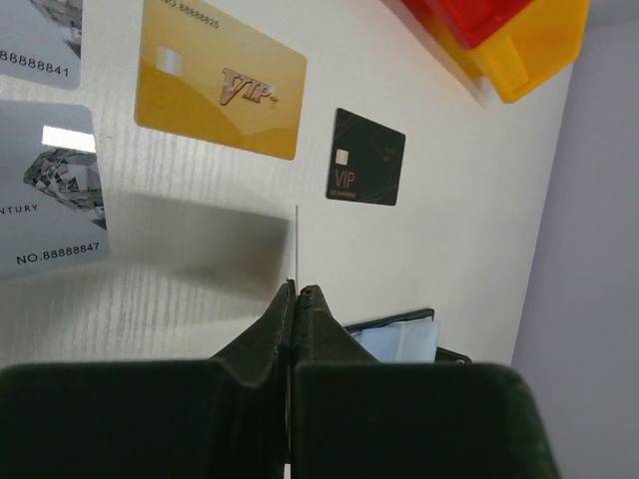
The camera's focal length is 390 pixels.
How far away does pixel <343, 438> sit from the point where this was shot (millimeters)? 30 mm.
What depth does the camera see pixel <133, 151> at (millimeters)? 144 mm.
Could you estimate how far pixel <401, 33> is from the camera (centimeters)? 26.6 cm.
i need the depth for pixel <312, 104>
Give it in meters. 0.212 m.
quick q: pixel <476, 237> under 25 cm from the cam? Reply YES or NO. NO.
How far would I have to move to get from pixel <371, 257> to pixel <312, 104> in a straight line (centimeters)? 12.1 cm.
